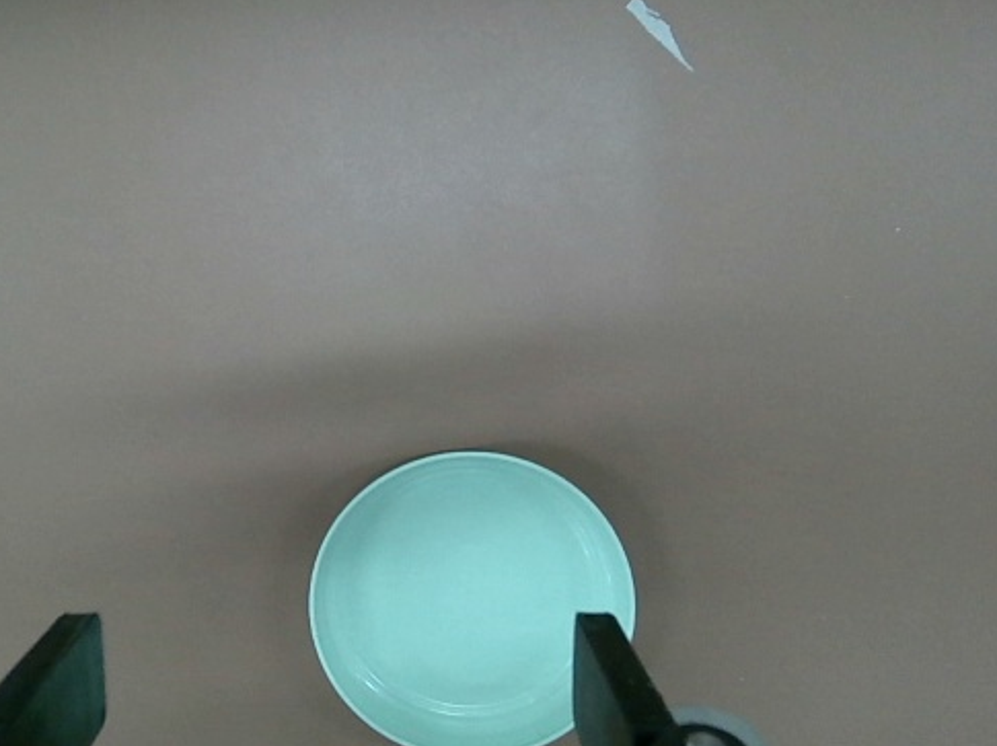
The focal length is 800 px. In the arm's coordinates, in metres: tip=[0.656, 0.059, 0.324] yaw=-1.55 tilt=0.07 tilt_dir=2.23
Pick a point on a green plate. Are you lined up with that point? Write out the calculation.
Green plate: at (455, 576)
Where the gripper would land: (405, 360)
Error right in the picture ~ 0.028 m
Error up in the picture ~ -0.136 m
Picture right, in the arm's axes = (cos(yaw), sin(yaw)) = (cos(-1.55), sin(-1.55)) = (0.021, -1.000)
Picture up, in the arm's axes = (-sin(yaw), cos(yaw)) = (1.000, 0.021)
Move = error right * picture right + error up * picture up = 0.028 * (0.021, -1.000) + (-0.136) * (1.000, 0.021) = (-0.135, -0.031) m
Goal = tip + move = (0.656, 0.059) + (-0.135, -0.031) = (0.521, 0.028) m
Distance to move = sqrt((-0.135)**2 + (-0.031)**2) = 0.139 m
Lined up (within 0.02 m)? 0.139 >= 0.02, so no
